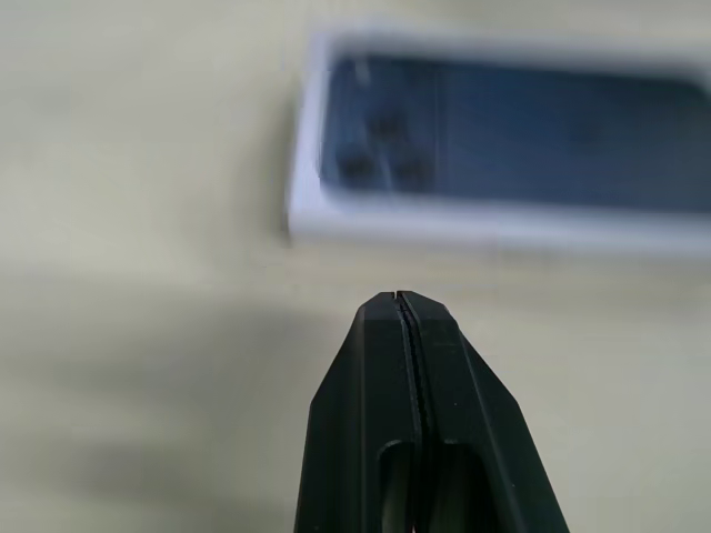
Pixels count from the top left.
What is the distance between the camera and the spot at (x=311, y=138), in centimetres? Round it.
14cm.
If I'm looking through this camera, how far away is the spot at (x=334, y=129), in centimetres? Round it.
14cm.
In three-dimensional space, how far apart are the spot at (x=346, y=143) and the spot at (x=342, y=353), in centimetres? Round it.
9cm.
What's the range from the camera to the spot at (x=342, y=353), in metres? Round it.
0.07m.
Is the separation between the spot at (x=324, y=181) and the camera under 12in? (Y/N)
Y.
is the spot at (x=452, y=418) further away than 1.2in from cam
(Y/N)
Y.
